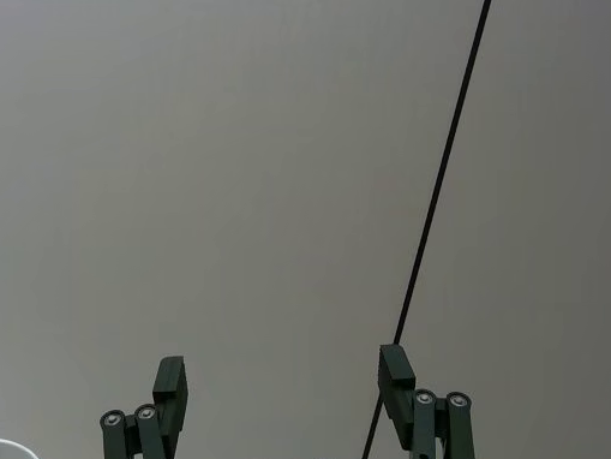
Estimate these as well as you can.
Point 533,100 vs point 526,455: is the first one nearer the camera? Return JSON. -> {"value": true}
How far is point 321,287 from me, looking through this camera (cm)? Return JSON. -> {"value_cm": 33.1}
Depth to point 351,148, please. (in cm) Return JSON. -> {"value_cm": 31.0}
